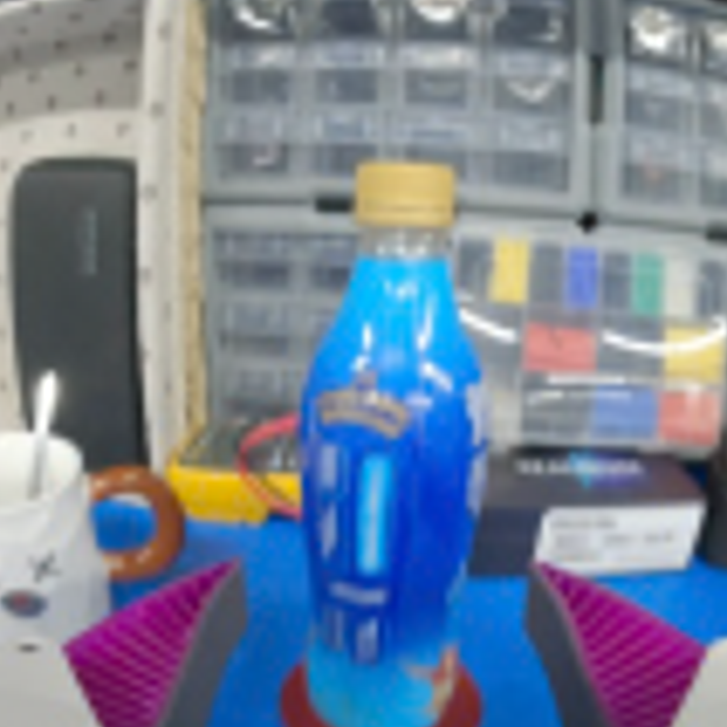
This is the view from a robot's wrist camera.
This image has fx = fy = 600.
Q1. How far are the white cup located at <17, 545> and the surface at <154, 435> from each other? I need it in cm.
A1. Around 17.0 cm

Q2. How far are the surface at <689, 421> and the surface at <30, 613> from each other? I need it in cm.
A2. Around 39.3 cm

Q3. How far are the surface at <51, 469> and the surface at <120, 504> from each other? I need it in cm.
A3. Around 13.1 cm

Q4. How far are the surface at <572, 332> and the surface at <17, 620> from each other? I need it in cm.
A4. Around 34.8 cm

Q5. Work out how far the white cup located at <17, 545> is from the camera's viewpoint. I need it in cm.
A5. Around 20.7 cm

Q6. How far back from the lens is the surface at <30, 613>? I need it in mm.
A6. Around 215 mm

